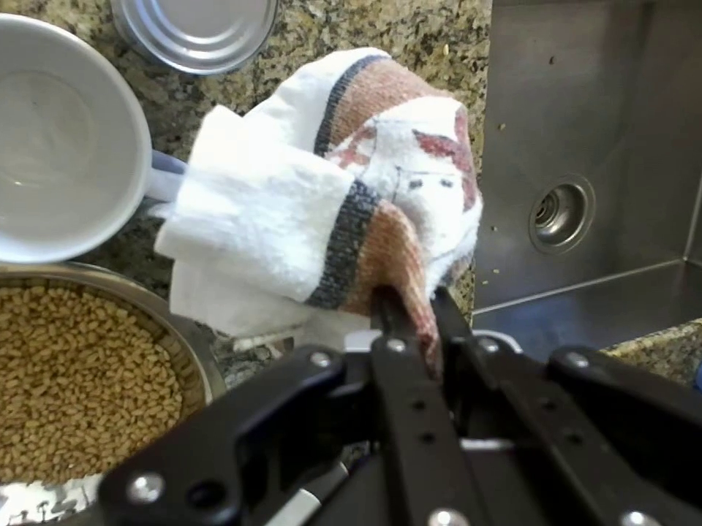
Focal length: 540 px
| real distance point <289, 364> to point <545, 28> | 65.2 cm |
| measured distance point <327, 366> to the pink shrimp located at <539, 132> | no pink shrimp in view |
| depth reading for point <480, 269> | 74.4 cm |
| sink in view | yes |
